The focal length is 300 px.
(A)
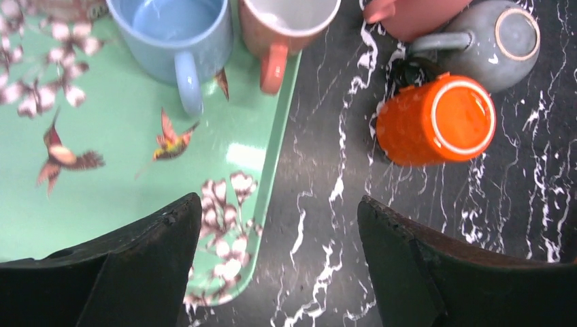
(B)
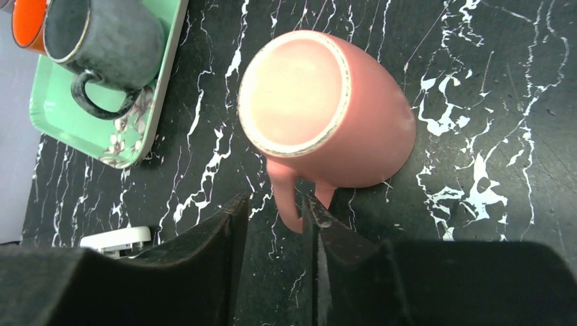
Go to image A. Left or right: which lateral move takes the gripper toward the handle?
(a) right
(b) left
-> (b) left
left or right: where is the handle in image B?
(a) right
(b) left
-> (b) left
